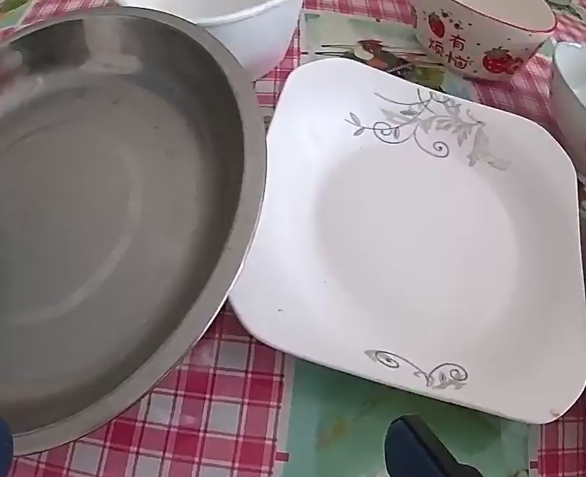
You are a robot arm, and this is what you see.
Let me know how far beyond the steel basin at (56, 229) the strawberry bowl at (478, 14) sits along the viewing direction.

0.039 m

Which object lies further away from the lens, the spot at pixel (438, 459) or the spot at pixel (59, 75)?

the spot at pixel (59, 75)

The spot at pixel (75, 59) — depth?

0.217 m

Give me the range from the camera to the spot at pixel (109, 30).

0.208 m

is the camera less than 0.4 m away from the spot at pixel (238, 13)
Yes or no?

yes

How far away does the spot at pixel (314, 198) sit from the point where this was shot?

0.212 m

